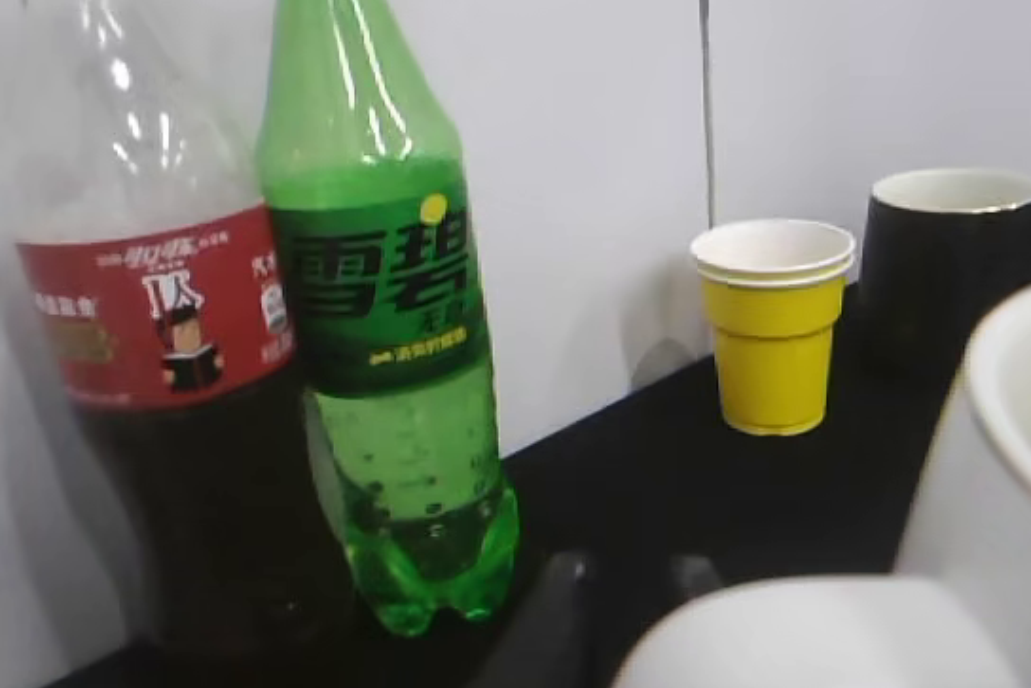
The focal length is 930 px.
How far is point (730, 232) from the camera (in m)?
0.44
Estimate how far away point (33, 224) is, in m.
0.23
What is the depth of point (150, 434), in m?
0.24
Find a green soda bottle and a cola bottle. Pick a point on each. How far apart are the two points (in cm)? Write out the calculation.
Green soda bottle: at (389, 330), depth ≈ 26.7 cm
Cola bottle: at (162, 361), depth ≈ 23.4 cm
Offset across the image ≈ 5.0 cm
Depth offset = 26.7 - 23.4 = 3.3 cm
Total distance = √(offset across the image² + depth offset²) = √(5.0² + 3.3²) = 6.0 cm
